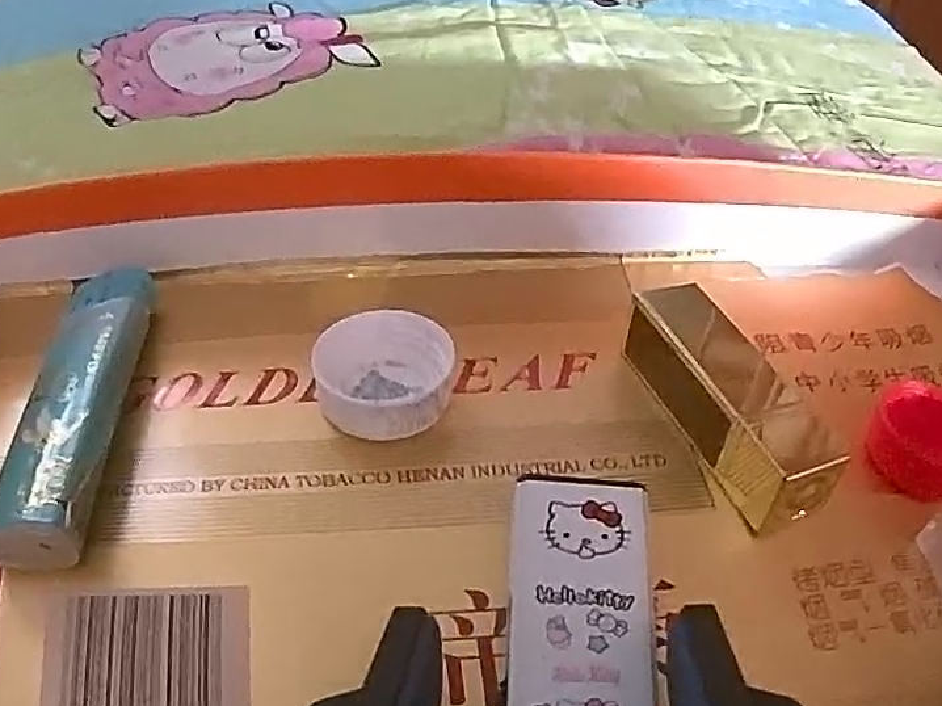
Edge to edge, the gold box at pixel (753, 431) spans 24 millimetres.
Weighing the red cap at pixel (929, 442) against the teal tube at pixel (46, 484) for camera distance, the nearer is the teal tube.
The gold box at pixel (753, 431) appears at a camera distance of 156 millimetres.
